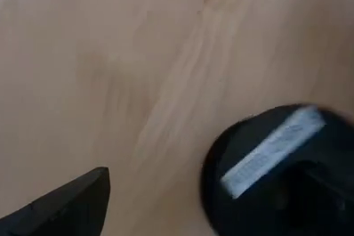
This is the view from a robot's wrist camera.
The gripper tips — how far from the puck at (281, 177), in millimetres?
28
